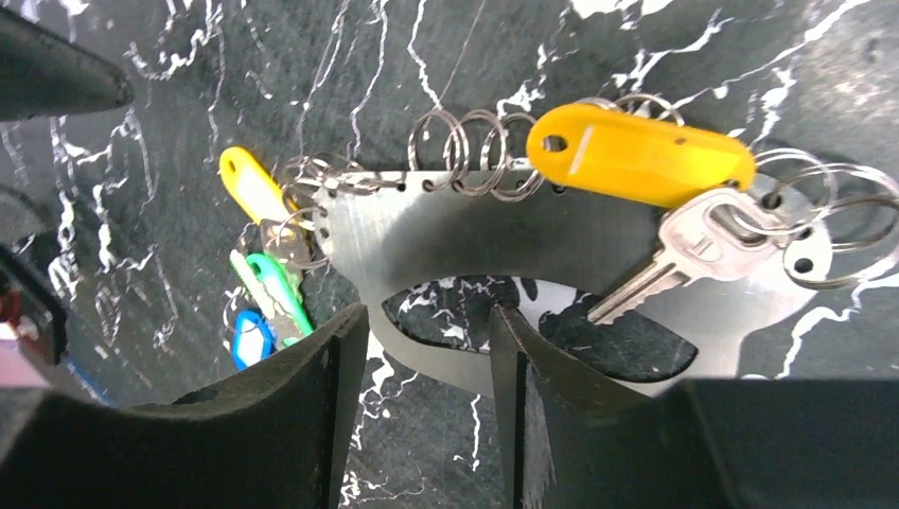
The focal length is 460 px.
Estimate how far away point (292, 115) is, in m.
0.162
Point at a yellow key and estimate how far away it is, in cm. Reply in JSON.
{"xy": [641, 159], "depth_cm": 10.0}
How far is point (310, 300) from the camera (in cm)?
19.4
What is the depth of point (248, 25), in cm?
15.7
